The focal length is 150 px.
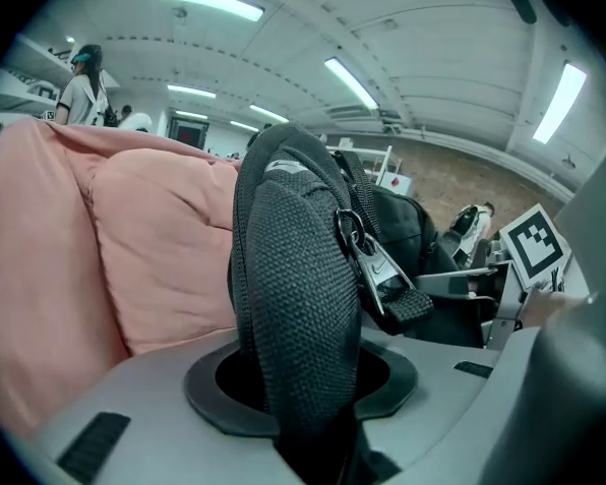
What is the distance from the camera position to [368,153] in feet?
9.410

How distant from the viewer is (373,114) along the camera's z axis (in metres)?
2.543

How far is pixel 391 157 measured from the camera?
2671 mm

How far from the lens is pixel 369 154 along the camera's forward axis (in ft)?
9.509

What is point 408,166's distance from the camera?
9.015 ft

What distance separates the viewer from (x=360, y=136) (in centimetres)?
348.6

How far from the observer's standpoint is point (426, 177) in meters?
2.505

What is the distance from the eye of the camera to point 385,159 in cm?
254.2

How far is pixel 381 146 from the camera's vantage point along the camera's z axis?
3125mm
